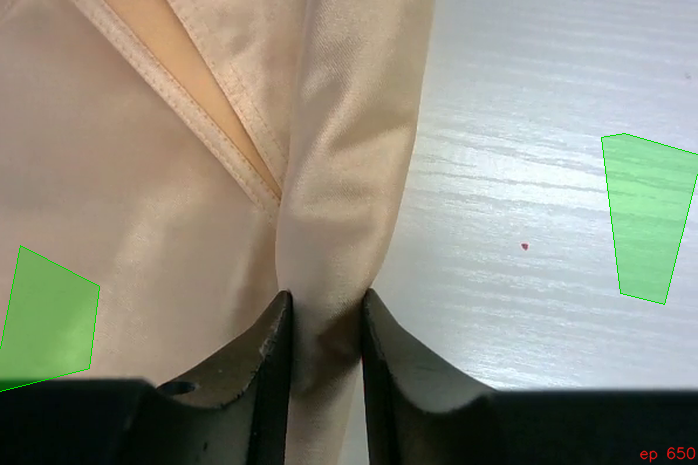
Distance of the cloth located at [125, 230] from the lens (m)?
0.169 m

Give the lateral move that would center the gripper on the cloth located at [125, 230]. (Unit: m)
left by 0.074 m

